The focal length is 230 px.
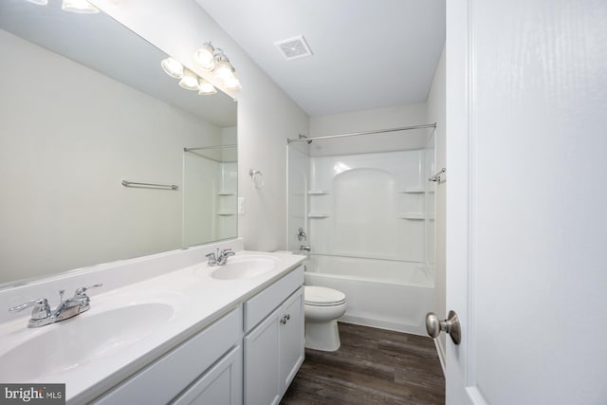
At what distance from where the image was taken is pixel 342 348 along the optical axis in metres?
1.97

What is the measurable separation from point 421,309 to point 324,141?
7.85ft

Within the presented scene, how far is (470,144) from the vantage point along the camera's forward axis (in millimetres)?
481

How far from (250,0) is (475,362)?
2.01m

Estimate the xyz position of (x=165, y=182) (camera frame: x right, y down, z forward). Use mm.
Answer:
(-783, -113, 1280)

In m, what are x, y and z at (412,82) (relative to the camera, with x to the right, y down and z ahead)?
(1.16, -1.28, 2.41)

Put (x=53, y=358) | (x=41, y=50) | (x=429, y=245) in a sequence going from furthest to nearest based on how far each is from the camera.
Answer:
(x=429, y=245), (x=41, y=50), (x=53, y=358)

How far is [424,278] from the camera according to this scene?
2.50 m

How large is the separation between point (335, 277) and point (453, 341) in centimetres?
197

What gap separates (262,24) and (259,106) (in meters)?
0.64

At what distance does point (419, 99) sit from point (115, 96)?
2984 millimetres

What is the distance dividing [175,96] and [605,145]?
1672 millimetres

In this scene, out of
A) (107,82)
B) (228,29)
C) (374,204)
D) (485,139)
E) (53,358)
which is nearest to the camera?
(485,139)

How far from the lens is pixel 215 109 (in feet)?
5.36

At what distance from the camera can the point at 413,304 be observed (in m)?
2.18

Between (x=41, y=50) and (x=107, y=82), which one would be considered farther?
(x=107, y=82)

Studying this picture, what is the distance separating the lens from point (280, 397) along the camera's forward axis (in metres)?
1.32

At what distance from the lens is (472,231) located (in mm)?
472

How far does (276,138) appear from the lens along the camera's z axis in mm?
2449

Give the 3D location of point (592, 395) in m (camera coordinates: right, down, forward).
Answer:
(0.29, 0.19, 0.22)

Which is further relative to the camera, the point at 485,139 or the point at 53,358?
the point at 53,358

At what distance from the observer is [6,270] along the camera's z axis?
741mm

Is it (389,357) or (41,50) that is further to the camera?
(389,357)
